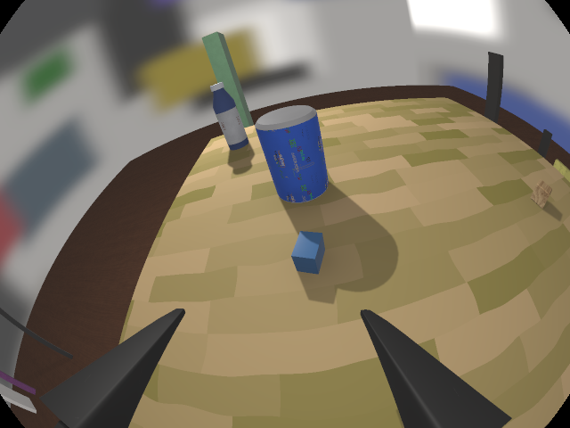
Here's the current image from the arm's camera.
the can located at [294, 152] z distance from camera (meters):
0.219
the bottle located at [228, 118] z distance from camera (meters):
0.417
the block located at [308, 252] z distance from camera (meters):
0.181
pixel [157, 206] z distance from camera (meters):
2.088
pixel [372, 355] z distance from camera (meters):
0.125
